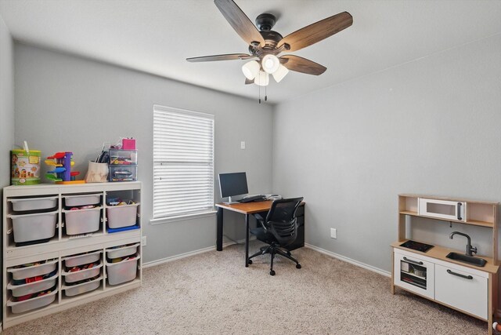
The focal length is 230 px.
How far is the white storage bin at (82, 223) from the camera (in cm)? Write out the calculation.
Endpoints: (64, 221), (100, 221)
True size ≈ 34.4 cm
Size in the image = 100 − 64 = 36 px
Distance = focal length × true size ÷ size in the image = 230 × 34.4 ÷ 36 = 219.8 cm
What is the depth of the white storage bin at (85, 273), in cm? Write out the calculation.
Endpoints: (64, 280), (100, 270)
True size ≈ 35.6 cm
Size in the image = √((100 − 64)² + (280 − 270)²) = 37 px
Distance = focal length × true size ÷ size in the image = 230 × 35.6 ÷ 37 = 221.3 cm
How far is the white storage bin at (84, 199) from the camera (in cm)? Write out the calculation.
Endpoints: (64, 201), (100, 199)
True size ≈ 35.6 cm
Size in the image = √((100 − 64)² + (201 − 199)²) = 36 px
Distance = focal length × true size ÷ size in the image = 230 × 35.6 ÷ 36 = 227.4 cm
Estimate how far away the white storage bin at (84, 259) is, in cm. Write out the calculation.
Endpoints: (64, 263), (100, 256)
True size ≈ 35.7 cm
Size in the image = √((100 − 64)² + (263 − 256)²) = 37 px
Distance = focal length × true size ÷ size in the image = 230 × 35.7 ÷ 37 = 221.9 cm
